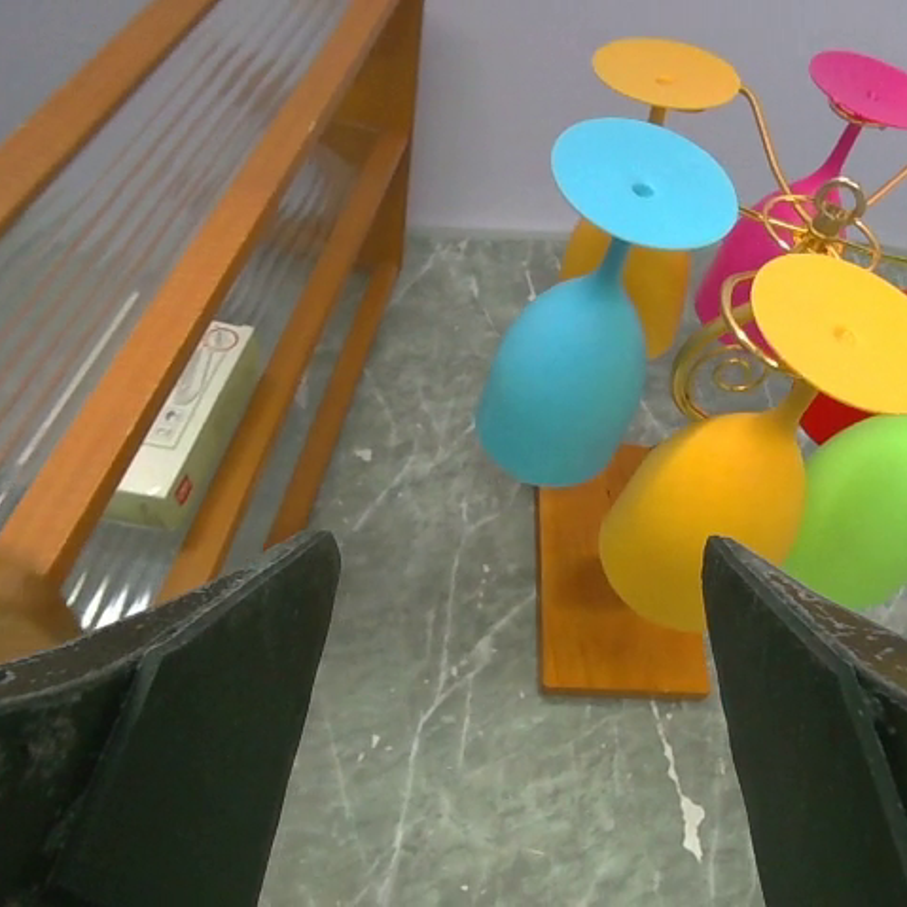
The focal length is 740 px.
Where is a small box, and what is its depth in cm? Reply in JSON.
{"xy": [161, 489], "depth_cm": 32.9}
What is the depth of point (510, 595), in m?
0.547
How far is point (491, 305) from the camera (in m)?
0.721
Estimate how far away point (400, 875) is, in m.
0.429
